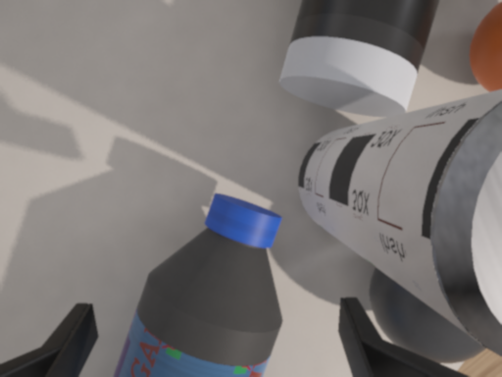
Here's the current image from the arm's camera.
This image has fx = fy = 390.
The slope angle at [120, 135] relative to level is 0 deg.
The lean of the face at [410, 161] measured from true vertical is 0 deg.
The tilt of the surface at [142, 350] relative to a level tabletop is 45 deg.
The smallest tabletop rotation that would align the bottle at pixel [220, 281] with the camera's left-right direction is 70 deg.
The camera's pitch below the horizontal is 84 deg.
